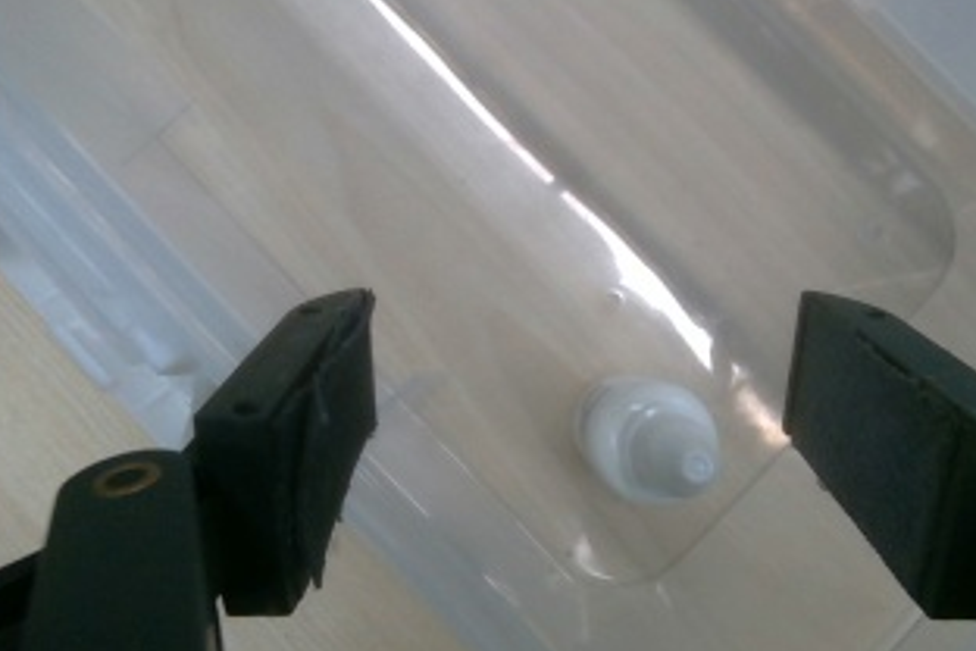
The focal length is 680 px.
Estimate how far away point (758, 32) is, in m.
0.229
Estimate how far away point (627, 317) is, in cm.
22.1
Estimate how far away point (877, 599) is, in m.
0.219
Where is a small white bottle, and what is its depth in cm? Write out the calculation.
Location: (645, 433)
Endpoints: (577, 439), (717, 439)
Span in the image = 717 - 577 = 140 px
Actual span ~ 4.5 cm
Depth = focal length * actual span / span in the image = 680 * 4.5 / 140 = 21.9 cm
